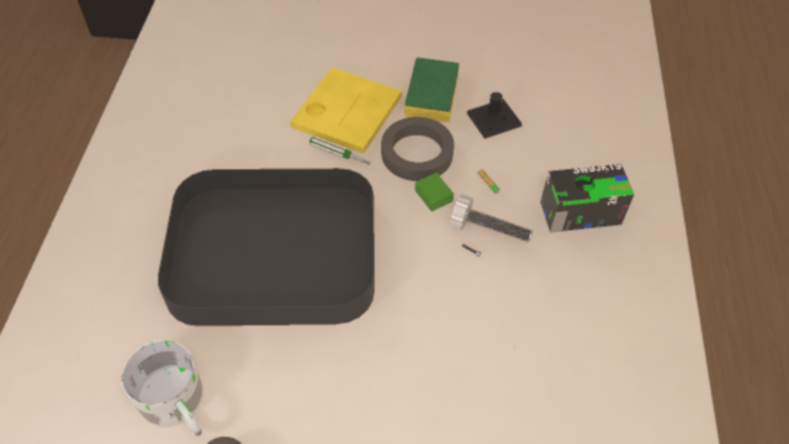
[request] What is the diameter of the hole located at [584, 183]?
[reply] ~3 cm.
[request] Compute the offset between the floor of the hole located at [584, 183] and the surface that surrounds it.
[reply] ~1 cm.
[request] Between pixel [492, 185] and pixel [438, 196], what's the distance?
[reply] ~9 cm.
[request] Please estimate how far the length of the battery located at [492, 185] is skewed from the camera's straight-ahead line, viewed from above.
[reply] ~32°.
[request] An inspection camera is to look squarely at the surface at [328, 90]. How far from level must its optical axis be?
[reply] ~90°.
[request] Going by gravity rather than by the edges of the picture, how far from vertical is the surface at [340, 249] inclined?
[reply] ~90°.
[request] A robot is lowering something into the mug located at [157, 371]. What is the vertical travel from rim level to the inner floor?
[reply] ~6 cm.
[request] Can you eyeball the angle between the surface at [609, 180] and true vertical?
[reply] ~90°.
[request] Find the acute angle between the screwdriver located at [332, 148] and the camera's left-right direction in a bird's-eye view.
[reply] ~27°.
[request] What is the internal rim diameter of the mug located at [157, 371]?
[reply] ~8 cm.
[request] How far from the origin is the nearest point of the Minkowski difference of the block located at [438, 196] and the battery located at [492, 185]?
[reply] ~6 cm.
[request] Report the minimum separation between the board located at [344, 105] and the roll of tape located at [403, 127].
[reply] ~2 cm.
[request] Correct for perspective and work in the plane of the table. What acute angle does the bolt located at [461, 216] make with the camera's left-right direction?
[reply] ~24°.
